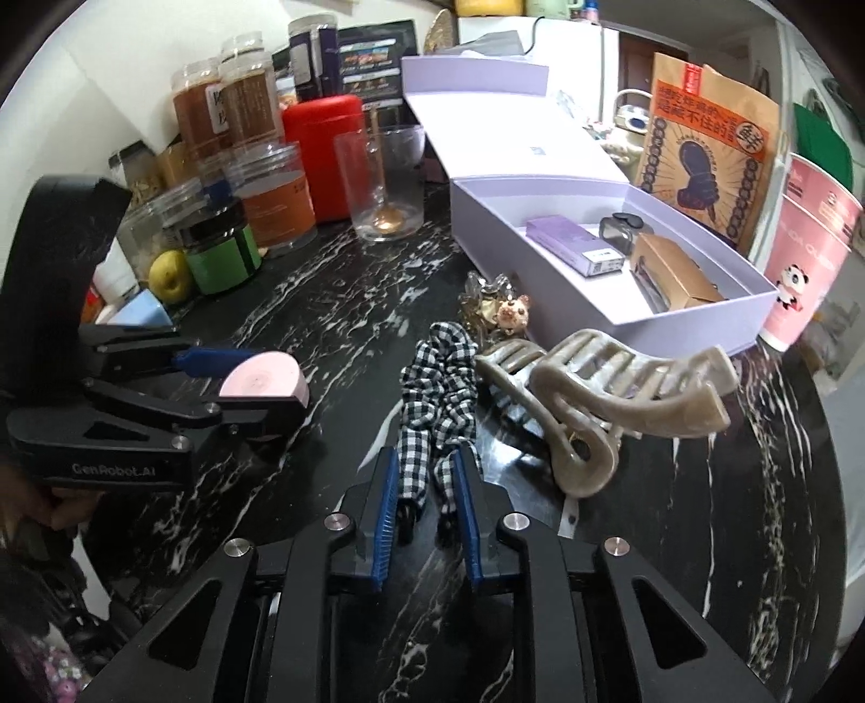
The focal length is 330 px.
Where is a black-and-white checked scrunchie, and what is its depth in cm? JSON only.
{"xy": [438, 400], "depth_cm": 14.7}
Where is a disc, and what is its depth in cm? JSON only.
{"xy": [268, 379], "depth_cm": 15.7}
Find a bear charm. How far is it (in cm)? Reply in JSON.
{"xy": [500, 307], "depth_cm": 17.5}
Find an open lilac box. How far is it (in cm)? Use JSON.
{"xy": [698, 324], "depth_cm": 13.5}
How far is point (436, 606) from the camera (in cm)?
10.4
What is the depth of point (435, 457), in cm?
13.8
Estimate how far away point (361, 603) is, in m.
0.105
